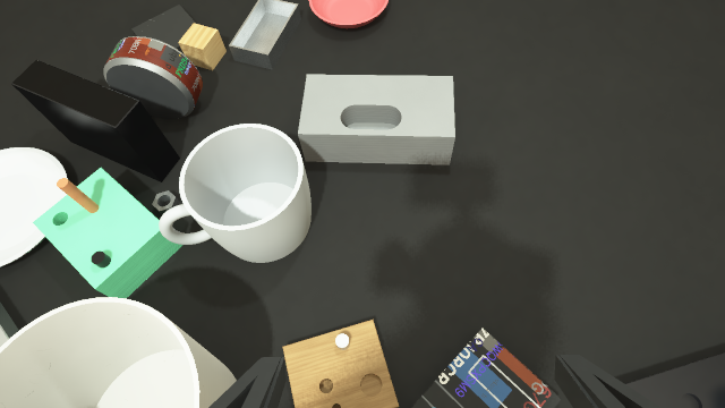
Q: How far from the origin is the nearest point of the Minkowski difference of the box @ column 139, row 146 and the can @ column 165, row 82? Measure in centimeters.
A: 2 cm.
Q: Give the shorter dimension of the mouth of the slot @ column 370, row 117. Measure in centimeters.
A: 3 cm.
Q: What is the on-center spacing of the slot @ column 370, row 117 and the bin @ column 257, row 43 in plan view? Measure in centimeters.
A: 19 cm.
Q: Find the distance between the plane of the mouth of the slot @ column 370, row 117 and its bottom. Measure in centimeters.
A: 3 cm.
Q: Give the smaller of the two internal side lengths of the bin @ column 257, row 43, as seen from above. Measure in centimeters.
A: 4 cm.
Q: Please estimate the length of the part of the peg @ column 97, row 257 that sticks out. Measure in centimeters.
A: 1 cm.
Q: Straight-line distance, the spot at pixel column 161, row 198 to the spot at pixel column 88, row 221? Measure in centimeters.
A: 6 cm.
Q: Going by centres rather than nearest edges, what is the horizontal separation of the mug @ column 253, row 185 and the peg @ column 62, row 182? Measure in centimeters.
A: 14 cm.
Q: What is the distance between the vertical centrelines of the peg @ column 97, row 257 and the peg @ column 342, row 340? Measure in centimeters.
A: 20 cm.
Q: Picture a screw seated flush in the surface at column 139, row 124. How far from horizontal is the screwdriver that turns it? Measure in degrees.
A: 0°.
